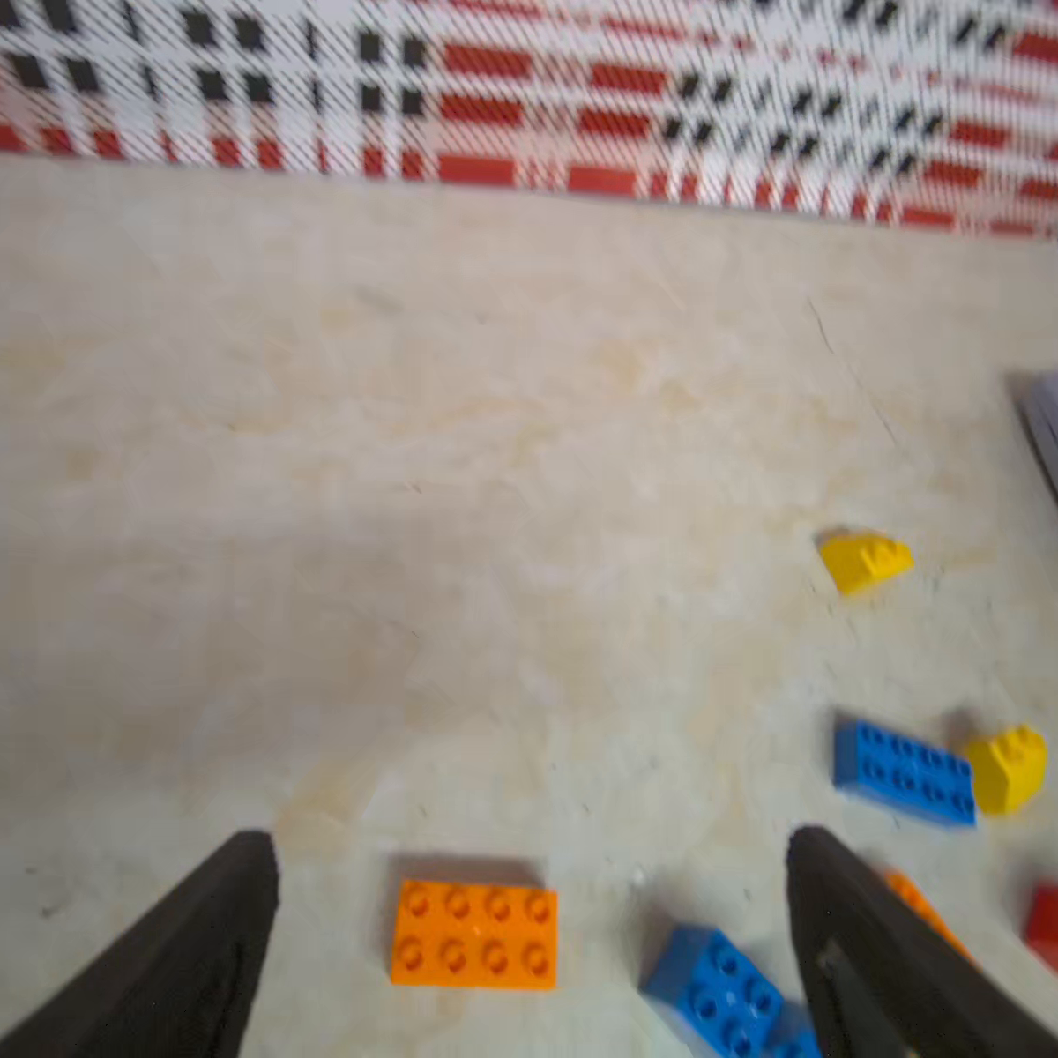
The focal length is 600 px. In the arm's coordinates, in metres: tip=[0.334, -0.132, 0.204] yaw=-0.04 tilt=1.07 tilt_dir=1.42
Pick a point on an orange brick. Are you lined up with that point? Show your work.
Orange brick: at (474, 935)
Spot straight below the gripper: (437, 910)
Gap right in the picture ≈ 0.014 m
Gap up in the picture ≈ -0.007 m
Picture right, in the arm's axes = (cos(yaw), sin(yaw)) = (cos(-0.04), sin(-0.04)) = (0.999, -0.040)
Picture up, in the arm's axes = (-sin(yaw), cos(yaw)) = (0.040, 0.999)
Move = gap right × picture right + gap up × picture up = 0.014 × (0.999, -0.040) + (-0.007) × (0.040, 0.999) = (0.014, -0.008) m
Target = tip + move = (0.334, -0.132) + (0.014, -0.008) = (0.348, -0.140) m
Distance to move = √(0.014² + (-0.008)²) = 0.016 m
Lined up (within 0.02 m)? 0.016 < 0.02, so yes
